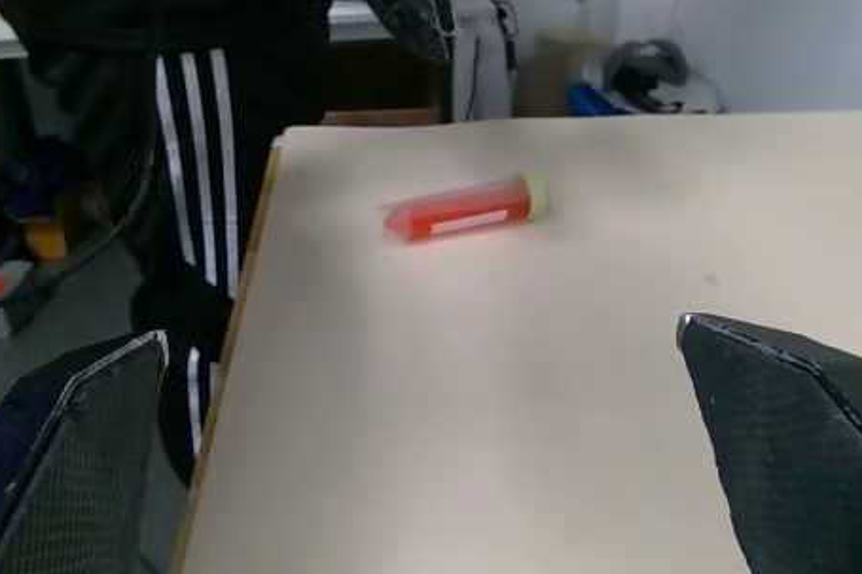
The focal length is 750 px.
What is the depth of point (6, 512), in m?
0.061
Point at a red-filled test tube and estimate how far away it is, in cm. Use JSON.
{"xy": [516, 197], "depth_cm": 51.8}
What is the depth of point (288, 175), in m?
0.686
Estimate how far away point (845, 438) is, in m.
0.070
